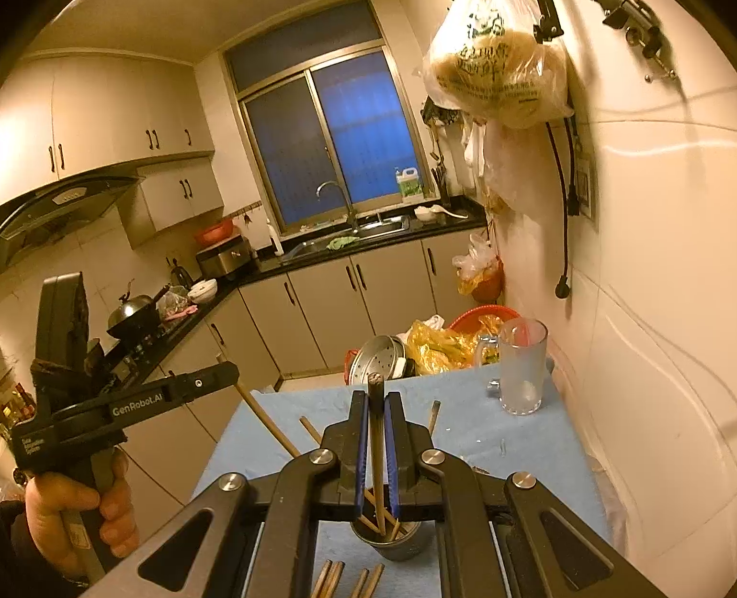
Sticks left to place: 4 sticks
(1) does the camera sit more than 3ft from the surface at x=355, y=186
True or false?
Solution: True
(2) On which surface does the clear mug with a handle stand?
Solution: On the blue-covered table
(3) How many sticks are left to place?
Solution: There are 4 sticks left to place.
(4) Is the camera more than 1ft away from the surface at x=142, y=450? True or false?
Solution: True
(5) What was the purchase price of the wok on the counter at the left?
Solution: The purchase price of the wok cannot be determined from the photo.
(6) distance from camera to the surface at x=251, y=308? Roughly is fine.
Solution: ~6ft
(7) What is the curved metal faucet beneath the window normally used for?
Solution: It is normally used to supply water to the sink for washing and rinsing.
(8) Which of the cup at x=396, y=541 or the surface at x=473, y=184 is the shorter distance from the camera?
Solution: The cup at x=396, y=541
